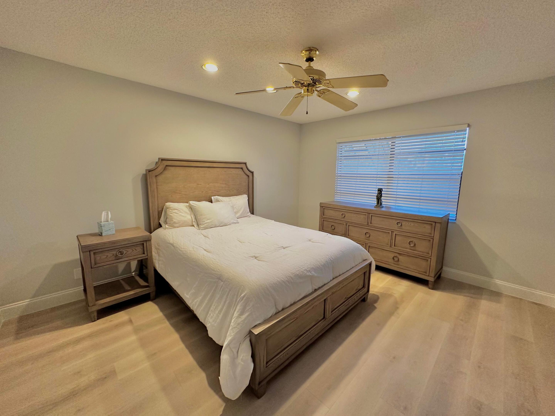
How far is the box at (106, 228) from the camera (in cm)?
236.8
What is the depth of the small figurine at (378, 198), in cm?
342.3
